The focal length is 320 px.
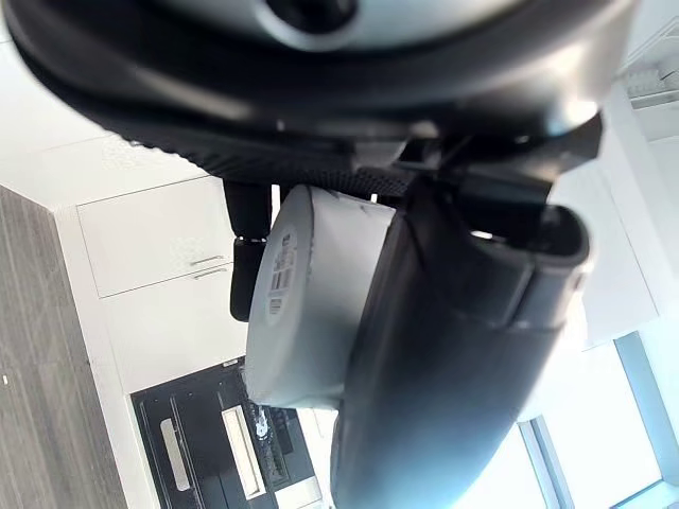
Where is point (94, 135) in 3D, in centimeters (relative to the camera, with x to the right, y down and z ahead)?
(-90.1, -46.3, 111.9)

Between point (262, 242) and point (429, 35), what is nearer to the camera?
point (429, 35)

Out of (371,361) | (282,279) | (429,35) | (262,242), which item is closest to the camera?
(429,35)

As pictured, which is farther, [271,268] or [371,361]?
[271,268]

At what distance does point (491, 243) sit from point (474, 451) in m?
0.04

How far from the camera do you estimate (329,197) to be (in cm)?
9.2

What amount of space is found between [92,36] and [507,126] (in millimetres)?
60

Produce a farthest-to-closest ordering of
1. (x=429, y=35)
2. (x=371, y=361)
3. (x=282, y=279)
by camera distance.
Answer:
1. (x=282, y=279)
2. (x=371, y=361)
3. (x=429, y=35)

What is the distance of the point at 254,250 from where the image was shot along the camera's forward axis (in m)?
0.14

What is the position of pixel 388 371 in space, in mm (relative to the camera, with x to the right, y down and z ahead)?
(7, 20, 61)

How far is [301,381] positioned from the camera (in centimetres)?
7.9

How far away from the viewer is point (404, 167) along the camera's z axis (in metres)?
0.06

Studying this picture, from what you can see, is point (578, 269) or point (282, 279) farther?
point (282, 279)

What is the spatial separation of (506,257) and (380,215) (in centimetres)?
5.0

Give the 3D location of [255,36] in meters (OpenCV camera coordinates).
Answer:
(-0.013, -0.031, 0.043)

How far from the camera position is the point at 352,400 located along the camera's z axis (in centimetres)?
7.2

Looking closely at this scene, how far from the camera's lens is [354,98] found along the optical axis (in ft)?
0.15

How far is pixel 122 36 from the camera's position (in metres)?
0.04

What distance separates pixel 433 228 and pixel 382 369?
0.094ft

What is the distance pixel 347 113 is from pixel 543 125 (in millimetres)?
31

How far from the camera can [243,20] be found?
4.2 centimetres

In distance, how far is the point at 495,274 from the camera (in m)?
0.05

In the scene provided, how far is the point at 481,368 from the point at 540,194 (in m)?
0.03
